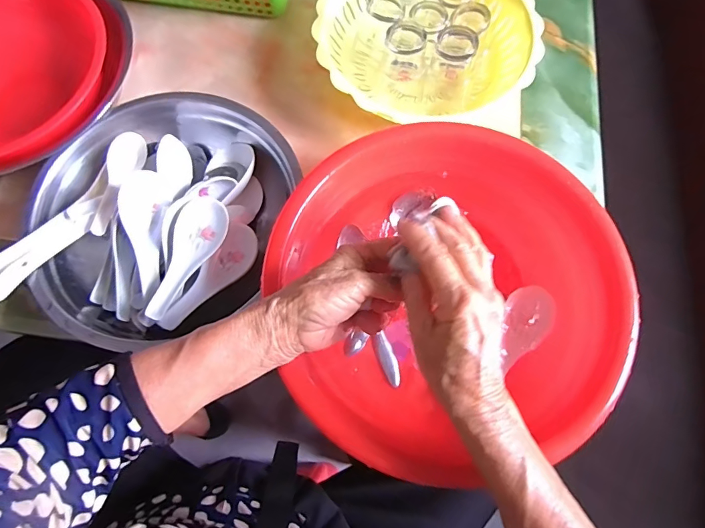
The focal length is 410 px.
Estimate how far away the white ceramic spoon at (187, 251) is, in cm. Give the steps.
Edges: (205, 196), (158, 320)
Physical span parallel to the image plane ≈ 12.5 cm
Span in the image = sqrt((205 - 158)^2 + (320 - 196)^2) = 133 px
Depth = focal length * physical span / span in the image = 410 * 12.5 / 133 = 38.5 cm
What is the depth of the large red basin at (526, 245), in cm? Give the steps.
Edges: (261, 289), (638, 289)
Physical span parallel to the image plane ≈ 35.0 cm
Span in the image = 638 - 261 = 377 px
Depth = focal length * physical span / span in the image = 410 * 35.0 / 377 = 38.1 cm
